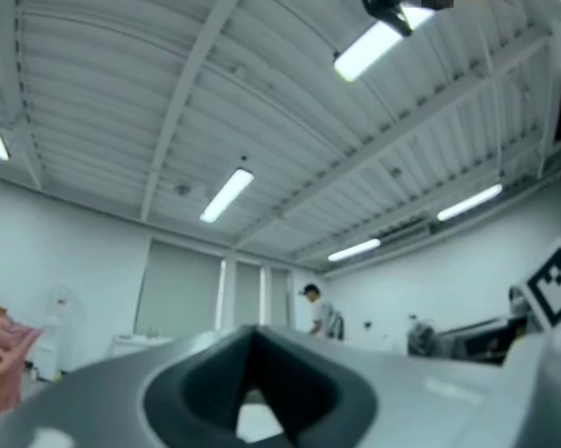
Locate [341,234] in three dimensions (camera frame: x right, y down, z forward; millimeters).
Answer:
(1290, 211, 4052)

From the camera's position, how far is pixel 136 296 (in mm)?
2455

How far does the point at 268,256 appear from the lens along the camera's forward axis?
14.784 feet

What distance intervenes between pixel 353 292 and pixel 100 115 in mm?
5999

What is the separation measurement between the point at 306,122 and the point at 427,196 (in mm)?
2451

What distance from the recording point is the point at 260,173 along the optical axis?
2.433m

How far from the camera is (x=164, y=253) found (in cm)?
309.9

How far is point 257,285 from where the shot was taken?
4.241 meters

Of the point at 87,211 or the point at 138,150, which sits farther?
the point at 87,211

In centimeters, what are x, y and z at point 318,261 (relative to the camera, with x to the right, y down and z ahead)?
(103.8, 100.4, 520.0)

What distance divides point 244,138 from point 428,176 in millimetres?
2641

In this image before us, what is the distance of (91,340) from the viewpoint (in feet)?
5.626

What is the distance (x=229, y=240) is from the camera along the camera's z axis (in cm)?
385.4

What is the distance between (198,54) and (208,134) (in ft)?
2.810

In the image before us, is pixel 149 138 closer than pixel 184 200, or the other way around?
pixel 149 138

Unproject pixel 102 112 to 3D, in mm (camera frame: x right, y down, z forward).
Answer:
(-1745, -1171, 1332)

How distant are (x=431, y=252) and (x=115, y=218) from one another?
6.306 m

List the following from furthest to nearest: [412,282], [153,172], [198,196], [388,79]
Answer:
[412,282], [198,196], [153,172], [388,79]

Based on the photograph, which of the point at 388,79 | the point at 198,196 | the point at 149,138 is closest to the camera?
the point at 388,79

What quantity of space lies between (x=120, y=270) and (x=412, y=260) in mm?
5825

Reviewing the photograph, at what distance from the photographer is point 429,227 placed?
3642mm

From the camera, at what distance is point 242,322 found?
11.819 ft

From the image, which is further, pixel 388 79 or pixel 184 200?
pixel 184 200
